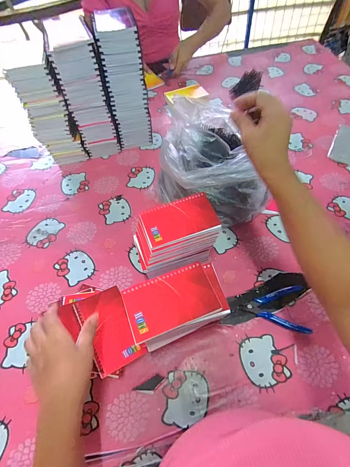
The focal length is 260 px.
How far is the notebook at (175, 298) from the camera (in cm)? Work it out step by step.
Edges: (128, 320), (220, 285)
Real size parallel to the image plane ≈ 14.6 cm
Size in pixels = √((220 - 128)² + (320 - 285)²) = 98 px
Depth = focal length × real size / size in pixels = 260 × 14.6 / 98 = 38.7 cm
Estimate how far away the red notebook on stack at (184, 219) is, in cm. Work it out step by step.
Edges: (144, 232), (214, 209)
Real size parallel to the image plane ≈ 13.5 cm
Size in pixels = √((214 - 144)² + (232 - 209)²) = 74 px
Depth = focal length × real size / size in pixels = 260 × 13.5 / 74 = 47.4 cm
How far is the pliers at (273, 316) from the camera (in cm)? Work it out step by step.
Edges: (254, 298), (312, 332)
Real size parallel to the image plane ≈ 12.4 cm
Size in pixels = √((312 - 254)² + (332 - 298)²) = 67 px
Depth = focal length × real size / size in pixels = 260 × 12.4 / 67 = 48.1 cm
